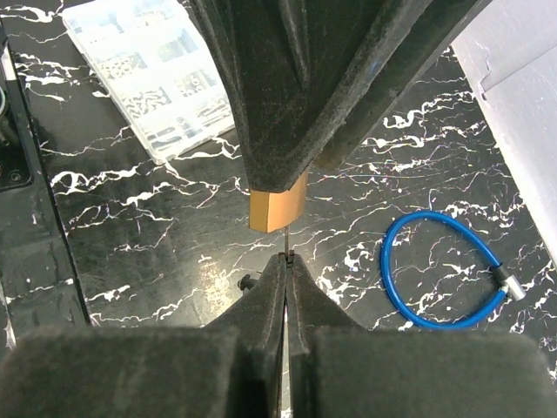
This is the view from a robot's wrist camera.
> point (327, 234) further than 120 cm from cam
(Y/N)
N
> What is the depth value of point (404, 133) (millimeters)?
608 mm
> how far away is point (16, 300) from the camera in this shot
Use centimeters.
38.1 cm
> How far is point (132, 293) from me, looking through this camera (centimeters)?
41.6 cm
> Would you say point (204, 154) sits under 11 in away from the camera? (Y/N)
N
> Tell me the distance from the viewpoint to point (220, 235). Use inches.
18.3 in
